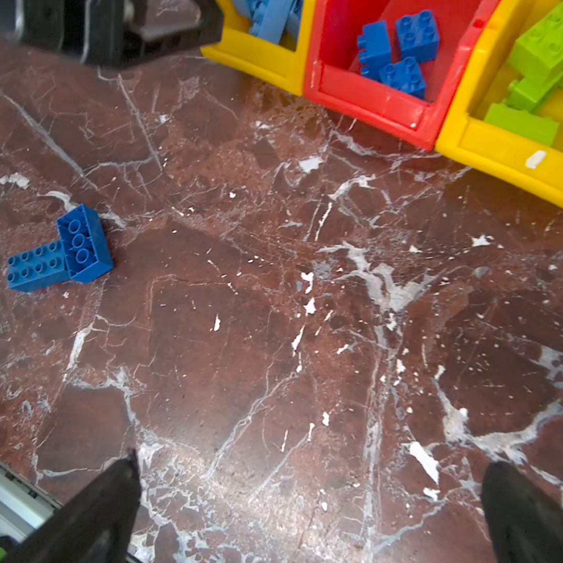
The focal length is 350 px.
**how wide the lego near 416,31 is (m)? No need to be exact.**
0.03 m

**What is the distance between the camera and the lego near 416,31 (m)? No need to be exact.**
0.30 m

